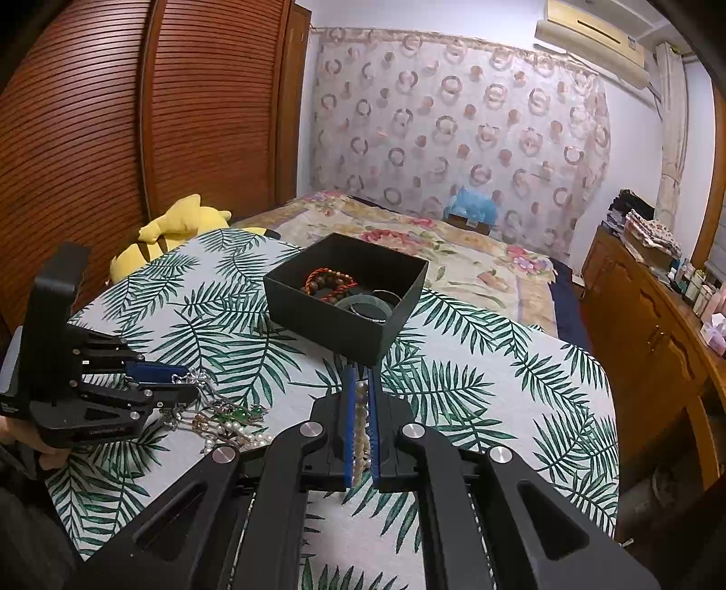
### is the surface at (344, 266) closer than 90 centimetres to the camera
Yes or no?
yes

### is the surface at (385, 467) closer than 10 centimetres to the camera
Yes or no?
yes

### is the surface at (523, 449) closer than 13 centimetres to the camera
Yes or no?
no

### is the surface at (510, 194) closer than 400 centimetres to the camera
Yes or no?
yes

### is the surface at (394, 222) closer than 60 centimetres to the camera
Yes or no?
no

